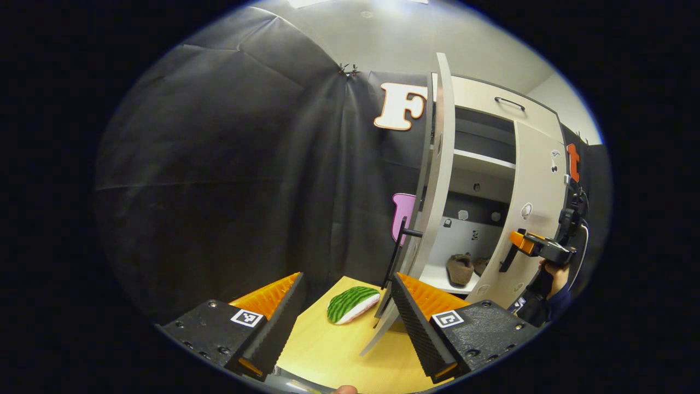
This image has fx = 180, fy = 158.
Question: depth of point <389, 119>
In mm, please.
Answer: That's 749mm.

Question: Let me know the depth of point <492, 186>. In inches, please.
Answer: I'd say 20.9in.

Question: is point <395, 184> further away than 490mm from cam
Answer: yes

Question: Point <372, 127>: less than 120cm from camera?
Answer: yes

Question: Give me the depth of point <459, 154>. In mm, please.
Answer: I'd estimate 416mm.

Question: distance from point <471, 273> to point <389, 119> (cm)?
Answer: Roughly 80.6cm.

